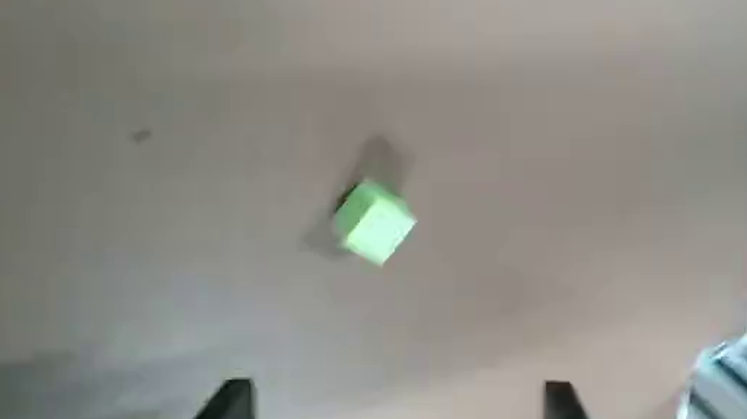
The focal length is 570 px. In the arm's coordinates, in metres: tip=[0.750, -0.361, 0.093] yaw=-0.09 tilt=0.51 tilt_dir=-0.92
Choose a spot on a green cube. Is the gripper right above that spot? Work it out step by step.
Green cube: at (373, 221)
Where the gripper would land: (339, 244)
Offset right in the image ≈ 0.010 m
Offset up in the image ≈ 0.018 m
Image right, in the arm's axes = (cos(yaw), sin(yaw)) = (cos(-0.09), sin(-0.09)) = (0.996, -0.090)
Image up, in the arm's axes = (-sin(yaw), cos(yaw)) = (0.090, 0.996)
Move = offset right × image right + offset up × image up = 0.010 × (0.996, -0.090) + 0.018 × (0.090, 0.996) = (0.012, 0.017) m
Goal = tip + move = (0.750, -0.361) + (0.012, 0.017) = (0.762, -0.344) m
Distance to move = √(0.012² + 0.017²) = 0.021 m
Lined up (within 0.02 m)? 0.021 ≥ 0.02, so no
